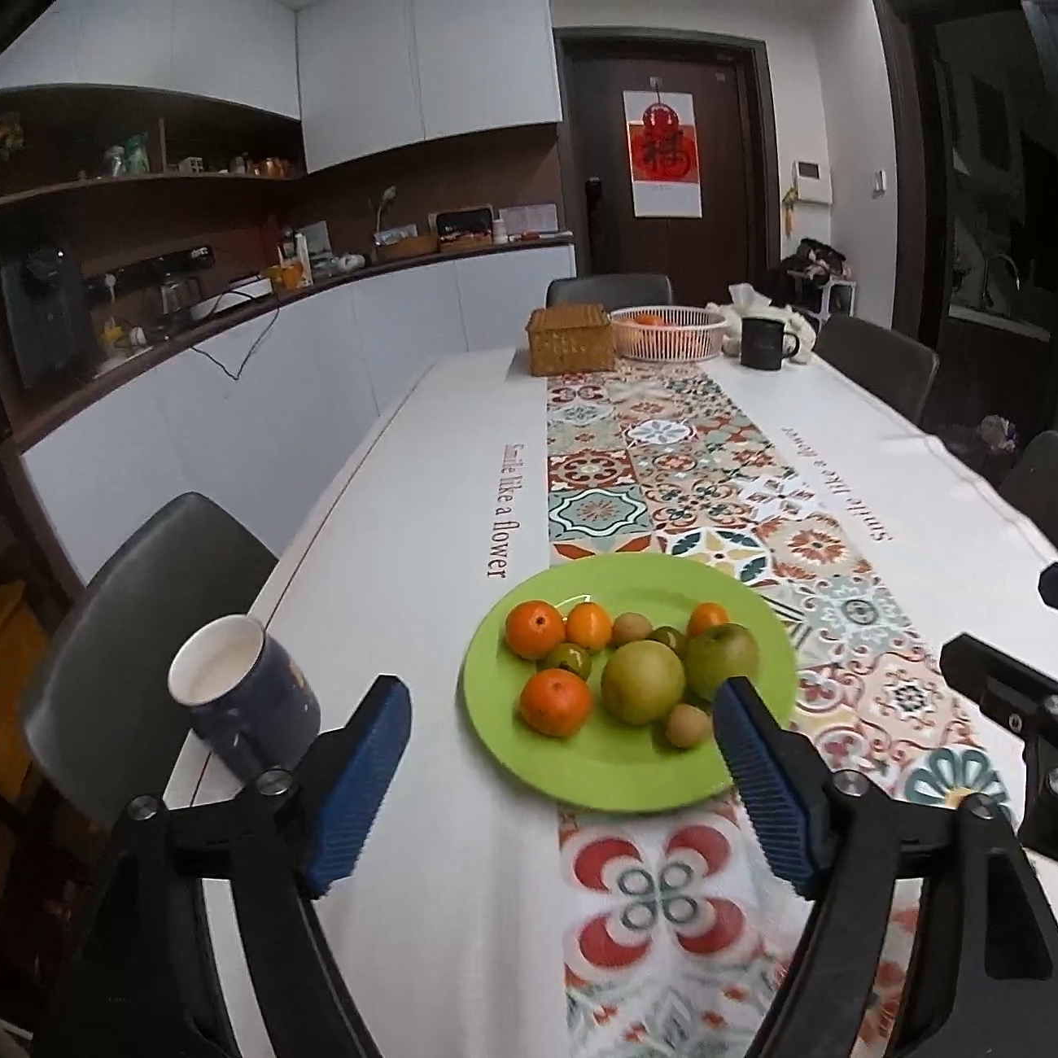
(1) Quick one: is the orange seen at (x=556, y=703) under 9.2 centimeters wide?
Solution: yes
(2) Which is nearer to the camera, would you say: the apple seen at (x=719, y=655) or the pink basket? Answer in a sentence.
Solution: Pretty sure it's the apple.
(3) Out of the wicker box seen at (x=569, y=336) and the orange seen at (x=556, y=703), which is closer in? Tell me briefly.
Solution: The orange, I think.
